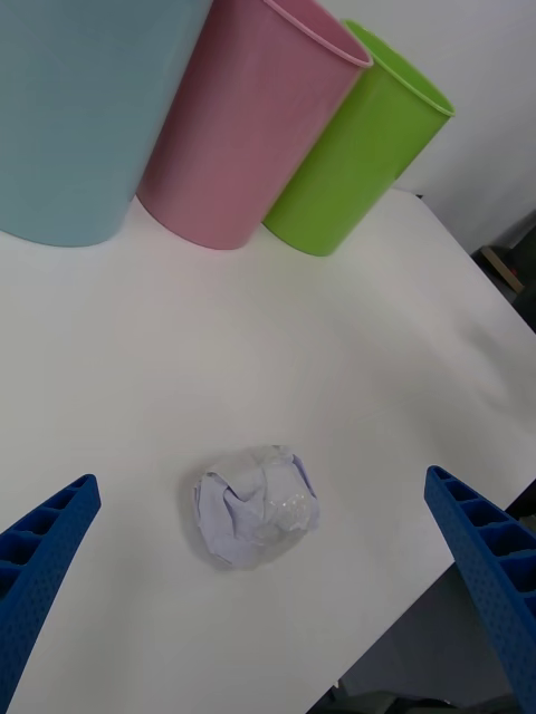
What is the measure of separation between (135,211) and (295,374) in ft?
0.785

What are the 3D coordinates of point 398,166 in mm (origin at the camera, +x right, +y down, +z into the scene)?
(155, -227, 514)

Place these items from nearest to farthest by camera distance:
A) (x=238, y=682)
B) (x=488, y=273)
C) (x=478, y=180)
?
(x=238, y=682) < (x=478, y=180) < (x=488, y=273)

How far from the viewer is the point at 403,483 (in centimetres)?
42.5

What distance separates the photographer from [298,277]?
54.9 cm

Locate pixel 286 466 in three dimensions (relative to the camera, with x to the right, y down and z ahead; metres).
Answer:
(0.013, 0.070, 0.284)

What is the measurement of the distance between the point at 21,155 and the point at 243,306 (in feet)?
0.758

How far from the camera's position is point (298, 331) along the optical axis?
0.483 m

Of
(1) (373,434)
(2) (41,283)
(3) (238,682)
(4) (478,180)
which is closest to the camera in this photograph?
(3) (238,682)

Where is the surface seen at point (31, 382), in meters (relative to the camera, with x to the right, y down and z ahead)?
(-0.160, 0.016, 0.298)

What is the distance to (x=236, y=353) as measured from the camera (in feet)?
1.358

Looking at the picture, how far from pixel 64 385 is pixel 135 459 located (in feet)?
0.239

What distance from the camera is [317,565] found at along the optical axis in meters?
0.326

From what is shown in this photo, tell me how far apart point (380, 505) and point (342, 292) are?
0.956 feet

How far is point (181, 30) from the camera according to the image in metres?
0.281

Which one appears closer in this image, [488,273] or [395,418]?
[395,418]

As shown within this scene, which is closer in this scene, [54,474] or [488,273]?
[54,474]

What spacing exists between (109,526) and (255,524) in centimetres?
9.2

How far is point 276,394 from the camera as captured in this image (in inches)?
16.11

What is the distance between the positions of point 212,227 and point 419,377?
311mm

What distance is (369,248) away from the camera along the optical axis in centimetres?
71.1

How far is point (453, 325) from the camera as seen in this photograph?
70.5 centimetres

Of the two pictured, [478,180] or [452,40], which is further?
[478,180]
